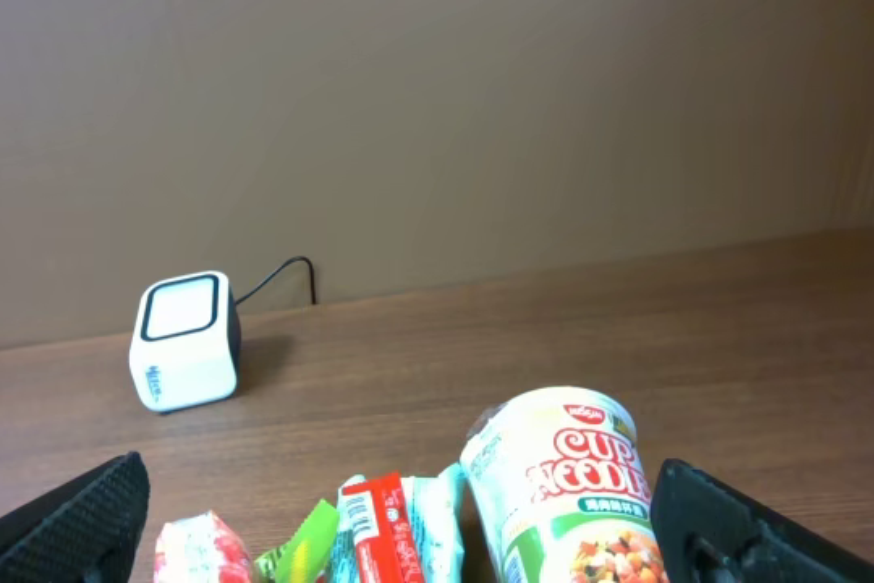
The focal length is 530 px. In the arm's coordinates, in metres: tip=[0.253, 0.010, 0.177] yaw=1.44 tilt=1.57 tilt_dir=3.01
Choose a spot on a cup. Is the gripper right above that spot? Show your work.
Cup: pixel (567, 488)
Spot straight below the gripper: below the image
Error right in the image ~ 0.056 m
Error up in the image ~ 0.102 m
Image right, in the arm's axes = (cos(yaw), sin(yaw)) = (cos(1.44), sin(1.44)) = (0.130, 0.991)
Image up, in the arm's axes = (-sin(yaw), cos(yaw)) = (-0.991, 0.130)
Move = error right * image right + error up * image up = 0.056 * (0.130, 0.991) + 0.102 * (-0.991, 0.130) = (-0.094, 0.069) m
New position = tip + move = (0.253, 0.010) + (-0.094, 0.069) = (0.159, 0.079) m
Length of the move = sqrt((-0.094)**2 + 0.069**2) = 0.117 m
Lined up (within 0.02 m)? 0.117 >= 0.02, so no
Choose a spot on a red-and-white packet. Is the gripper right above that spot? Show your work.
Red-and-white packet: pixel (392, 527)
Spot straight below the gripper: below the image
Error right in the image ~ -0.029 m
Error up in the image ~ 0.125 m
Image right, in the arm's axes = (cos(yaw), sin(yaw)) = (cos(1.44), sin(1.44)) = (0.130, 0.991)
Image up, in the arm's axes = (-sin(yaw), cos(yaw)) = (-0.991, 0.130)
Move = error right * image right + error up * image up = -0.029 * (0.130, 0.991) + 0.125 * (-0.991, 0.130) = (-0.128, -0.012) m
New position = tip + move = (0.253, 0.010) + (-0.128, -0.012) = (0.125, -0.002) m
Length of the move = sqrt((-0.128)**2 + (-0.012)**2) = 0.129 m
Lined up (within 0.02 m)? 0.129 >= 0.02, so no
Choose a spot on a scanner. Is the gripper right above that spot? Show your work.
Scanner: pixel (186, 344)
Spot straight below the gripper: below the image
Error right in the image ~ -0.217 m
Error up in the image ~ 0.334 m
Image right, in the arm's axes = (cos(yaw), sin(yaw)) = (cos(1.44), sin(1.44)) = (0.130, 0.991)
Image up, in the arm's axes = (-sin(yaw), cos(yaw)) = (-0.991, 0.130)
Move = error right * image right + error up * image up = -0.217 * (0.130, 0.991) + 0.334 * (-0.991, 0.130) = (-0.359, -0.172) m
New position = tip + move = (0.253, 0.010) + (-0.359, -0.172) = (-0.106, -0.162) m
Length of the move = sqrt((-0.359)**2 + (-0.172)**2) = 0.398 m
Lined up (within 0.02 m)? 0.398 >= 0.02, so no
